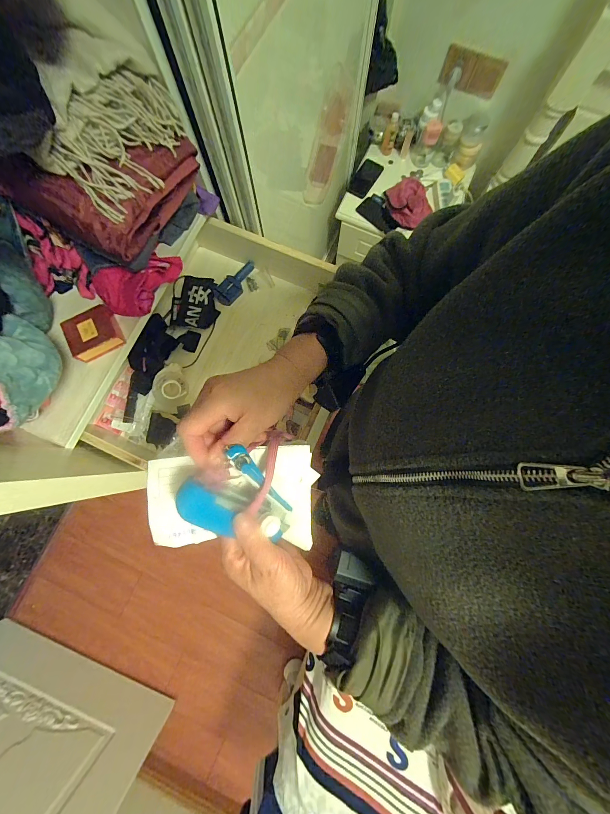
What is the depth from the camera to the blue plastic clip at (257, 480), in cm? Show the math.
Edge pixels: (229, 448), (291, 511)
Actual span parallel to the image plane ≈ 8.0 cm
Span in pixels = √((291 − 229)² + (511 − 448)²) = 88 px
Focal length ≈ 290 px
Depth = focal length × actual span ÷ span in pixels = 290 × 8.0 ÷ 88 = 26.4 cm
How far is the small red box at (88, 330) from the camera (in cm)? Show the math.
Edge pixels: (67, 346), (117, 321)
Actual span parallel to the image plane ≈ 9.6 cm
Span in pixels = √((117 − 67)² + (346 − 321)²) = 56 px
Depth = focal length × actual span ÷ span in pixels = 290 × 9.6 ÷ 56 = 49.7 cm
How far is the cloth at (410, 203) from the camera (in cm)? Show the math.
Edge pixels: (388, 188), (416, 227)
Actual span parallel to the image plane ≈ 16.7 cm
Span in pixels = √((416 − 388)² + (227 − 188)²) = 48 px
Depth = focal length × actual span ÷ span in pixels = 290 × 16.7 ÷ 48 = 100.9 cm
